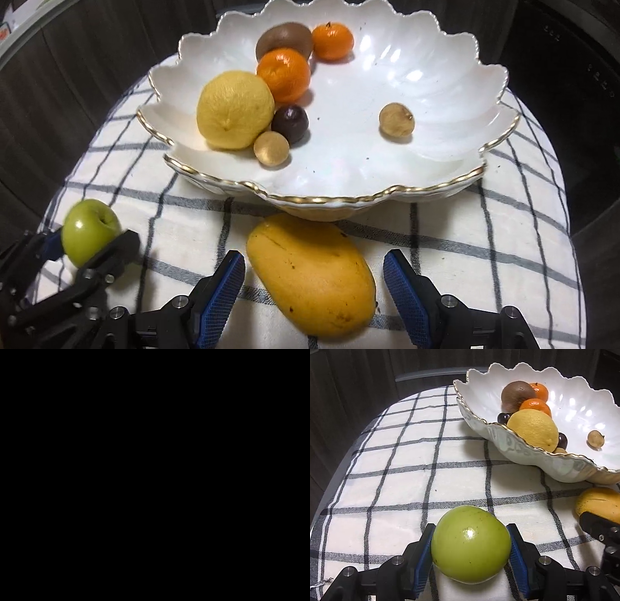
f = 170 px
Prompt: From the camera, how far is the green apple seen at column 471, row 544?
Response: approx. 8.1 cm

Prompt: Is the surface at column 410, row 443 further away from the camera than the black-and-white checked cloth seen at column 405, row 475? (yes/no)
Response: yes

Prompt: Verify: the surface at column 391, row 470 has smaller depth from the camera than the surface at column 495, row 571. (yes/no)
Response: no

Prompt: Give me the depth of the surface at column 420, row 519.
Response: approx. 15.1 cm

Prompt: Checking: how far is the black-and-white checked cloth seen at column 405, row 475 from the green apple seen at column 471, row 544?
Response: approx. 13.4 cm

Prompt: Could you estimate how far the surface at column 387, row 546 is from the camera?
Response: approx. 13.4 cm

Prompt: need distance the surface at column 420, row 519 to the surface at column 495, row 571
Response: approx. 9.1 cm

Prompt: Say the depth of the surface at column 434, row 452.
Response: approx. 21.3 cm

